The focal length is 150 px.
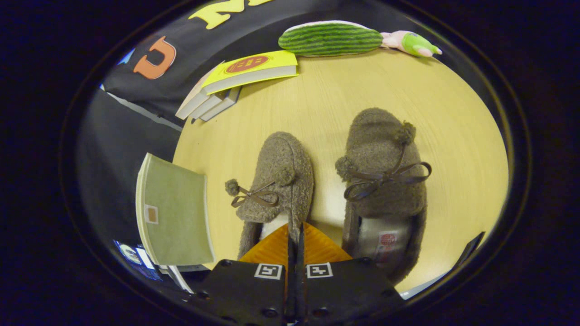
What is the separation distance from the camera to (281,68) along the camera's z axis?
30.5cm

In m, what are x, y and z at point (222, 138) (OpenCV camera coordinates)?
(-0.193, -0.081, 0.353)

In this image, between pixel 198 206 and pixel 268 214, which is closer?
pixel 268 214

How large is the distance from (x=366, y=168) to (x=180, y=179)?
0.346m

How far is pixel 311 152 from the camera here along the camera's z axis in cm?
23.0

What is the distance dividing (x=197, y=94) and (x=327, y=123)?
0.382 meters

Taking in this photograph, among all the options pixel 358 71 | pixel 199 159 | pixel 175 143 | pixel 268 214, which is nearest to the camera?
pixel 268 214

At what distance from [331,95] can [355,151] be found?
0.613ft

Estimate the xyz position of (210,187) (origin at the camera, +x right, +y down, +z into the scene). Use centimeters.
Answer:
(-20.1, 6.2, 30.4)

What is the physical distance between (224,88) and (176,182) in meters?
0.307

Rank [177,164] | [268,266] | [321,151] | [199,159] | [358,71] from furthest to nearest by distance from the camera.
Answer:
[177,164]
[199,159]
[358,71]
[321,151]
[268,266]

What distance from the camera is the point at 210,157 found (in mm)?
344

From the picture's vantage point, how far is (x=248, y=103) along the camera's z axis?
375 mm

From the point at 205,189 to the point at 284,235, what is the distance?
28.5 cm

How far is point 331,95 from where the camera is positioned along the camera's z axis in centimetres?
26.3

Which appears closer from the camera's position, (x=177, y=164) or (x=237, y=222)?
(x=237, y=222)

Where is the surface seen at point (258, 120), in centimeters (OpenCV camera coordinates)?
(-8.2, -11.8, 31.9)

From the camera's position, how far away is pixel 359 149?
149 mm

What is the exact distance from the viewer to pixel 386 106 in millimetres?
204

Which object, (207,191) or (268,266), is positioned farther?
(207,191)

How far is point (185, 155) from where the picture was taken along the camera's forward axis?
17.17 inches

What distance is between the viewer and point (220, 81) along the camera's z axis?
29.5 cm

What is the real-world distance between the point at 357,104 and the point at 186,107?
1.609ft
